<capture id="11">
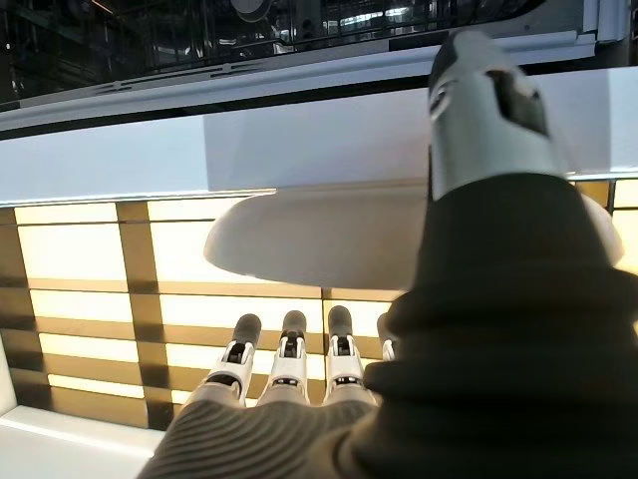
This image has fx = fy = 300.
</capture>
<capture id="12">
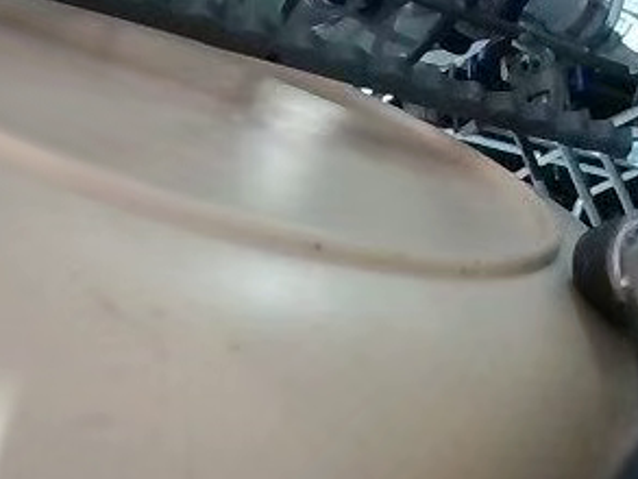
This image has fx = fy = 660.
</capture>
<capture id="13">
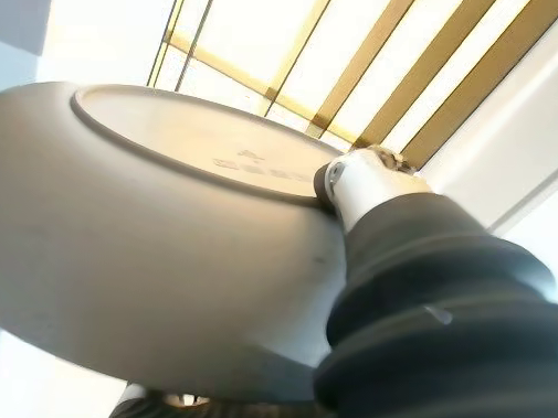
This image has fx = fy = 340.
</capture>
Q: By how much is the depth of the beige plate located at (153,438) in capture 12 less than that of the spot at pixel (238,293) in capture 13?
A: 2.1 cm
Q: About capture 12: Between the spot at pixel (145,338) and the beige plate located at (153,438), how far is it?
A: 1.0 cm
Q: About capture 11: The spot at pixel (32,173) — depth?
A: 18.9 cm
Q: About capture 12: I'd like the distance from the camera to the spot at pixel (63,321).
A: 6.4 cm
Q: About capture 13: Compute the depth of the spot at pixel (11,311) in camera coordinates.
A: 7.6 cm
